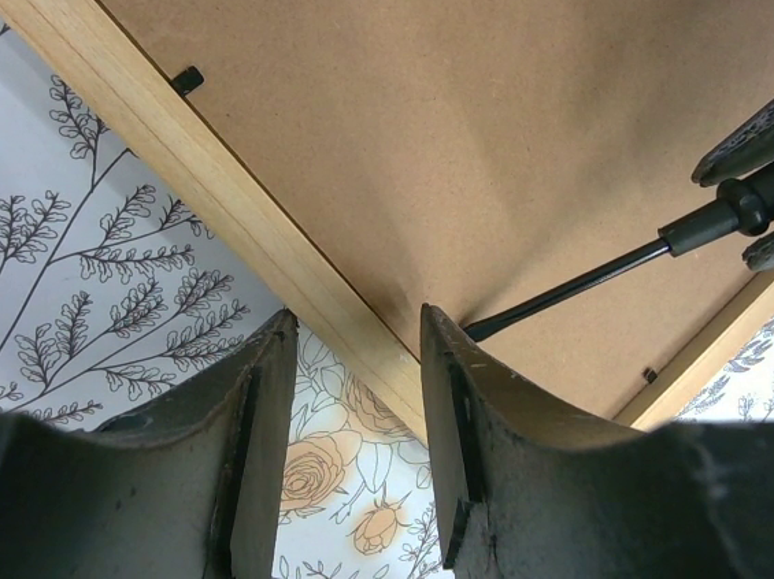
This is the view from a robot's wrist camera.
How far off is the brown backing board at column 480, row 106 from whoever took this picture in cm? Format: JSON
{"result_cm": 14.6}
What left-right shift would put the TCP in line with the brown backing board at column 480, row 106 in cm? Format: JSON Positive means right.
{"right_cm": 3.4}
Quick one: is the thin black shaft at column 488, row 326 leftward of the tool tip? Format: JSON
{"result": false}
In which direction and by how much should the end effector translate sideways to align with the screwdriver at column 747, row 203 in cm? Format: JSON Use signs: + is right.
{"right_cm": 9.9}
